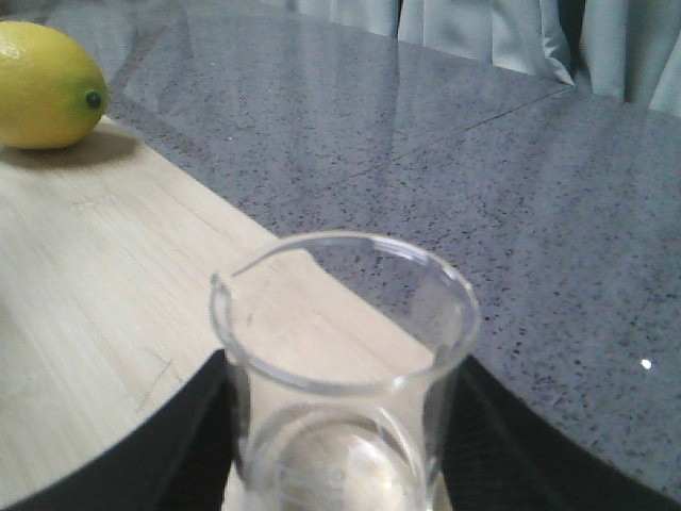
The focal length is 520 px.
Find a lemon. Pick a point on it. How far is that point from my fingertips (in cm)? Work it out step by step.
Where the fingertips would meet: at (347, 385), depth ~ 11.7 cm
Lemon: at (53, 85), depth ~ 24.6 cm
Forward = object depth - fingertip depth = 24.6 - 11.7 = 12.9 cm
Right of the fingertips ~ -13.7 cm
Down from the fingertips ~ -10.6 cm
Distance = sqrt(forward**2 + right**2 + down**2) = sqrt(12.9**2 + (-13.7)**2 + (-10.6)**2) = 21.6 cm
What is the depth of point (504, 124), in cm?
37.3
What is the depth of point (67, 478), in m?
0.069
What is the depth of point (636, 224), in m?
0.266
